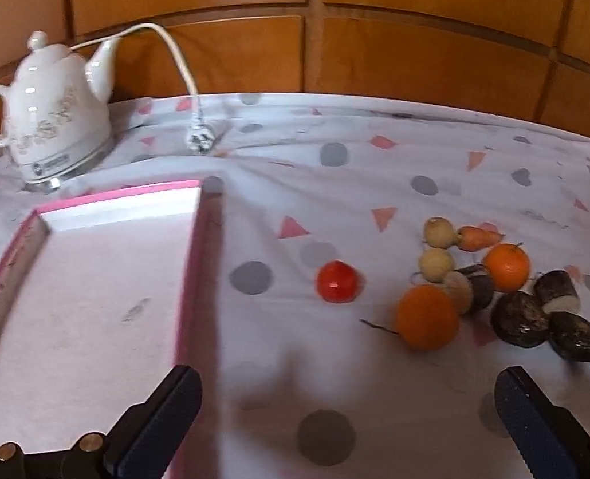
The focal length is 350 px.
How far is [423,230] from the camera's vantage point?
27.4cm

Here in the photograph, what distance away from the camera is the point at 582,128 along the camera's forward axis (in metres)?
0.461

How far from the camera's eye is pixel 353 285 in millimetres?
221

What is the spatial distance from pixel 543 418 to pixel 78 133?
478 mm

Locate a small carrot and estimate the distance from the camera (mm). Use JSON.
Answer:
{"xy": [479, 237], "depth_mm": 261}

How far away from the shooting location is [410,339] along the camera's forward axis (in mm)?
189

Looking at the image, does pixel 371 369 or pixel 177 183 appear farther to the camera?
pixel 177 183

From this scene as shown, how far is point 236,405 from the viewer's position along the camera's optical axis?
171 mm

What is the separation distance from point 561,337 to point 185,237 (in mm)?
286

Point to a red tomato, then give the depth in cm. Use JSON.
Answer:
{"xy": [337, 281], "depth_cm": 21.7}

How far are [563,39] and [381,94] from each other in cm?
32.8

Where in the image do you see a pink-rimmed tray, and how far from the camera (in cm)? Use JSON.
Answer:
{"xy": [190, 276], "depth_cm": 21.3}

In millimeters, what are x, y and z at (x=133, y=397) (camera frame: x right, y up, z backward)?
(-95, -87, -171)

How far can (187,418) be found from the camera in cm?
9.5

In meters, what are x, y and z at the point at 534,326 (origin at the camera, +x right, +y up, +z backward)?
(0.153, -0.055, -0.184)

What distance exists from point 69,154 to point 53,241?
0.143 meters

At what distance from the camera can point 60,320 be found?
212 millimetres

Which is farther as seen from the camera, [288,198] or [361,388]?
[288,198]

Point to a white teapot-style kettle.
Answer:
(48,122)

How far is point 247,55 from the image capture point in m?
0.449

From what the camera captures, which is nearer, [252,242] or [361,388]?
[361,388]
